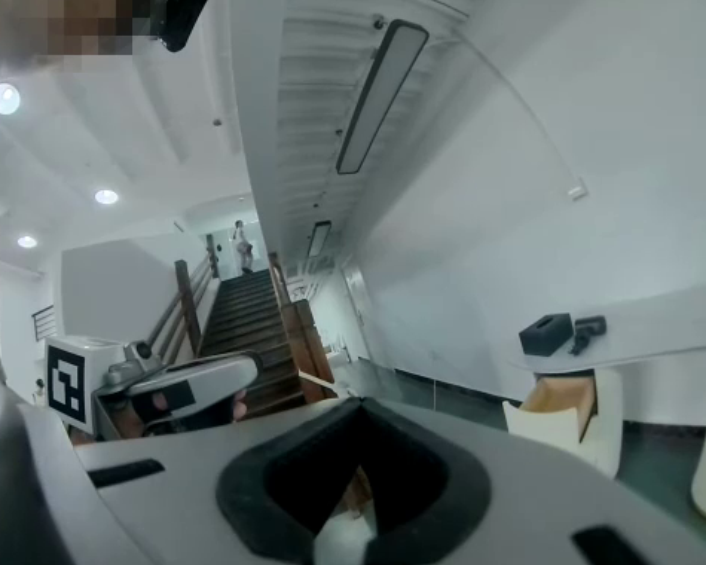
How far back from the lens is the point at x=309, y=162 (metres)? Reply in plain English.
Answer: About 2.02 m from the camera.
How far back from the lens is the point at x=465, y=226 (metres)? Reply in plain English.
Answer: About 1.51 m from the camera.
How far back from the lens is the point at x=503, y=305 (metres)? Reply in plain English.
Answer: About 1.37 m from the camera.
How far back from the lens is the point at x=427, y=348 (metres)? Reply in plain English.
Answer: About 2.45 m from the camera.
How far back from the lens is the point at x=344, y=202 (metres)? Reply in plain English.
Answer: About 3.03 m from the camera.
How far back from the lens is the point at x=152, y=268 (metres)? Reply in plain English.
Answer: About 2.36 m from the camera.
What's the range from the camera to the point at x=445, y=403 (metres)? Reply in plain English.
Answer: Approximately 1.96 m.
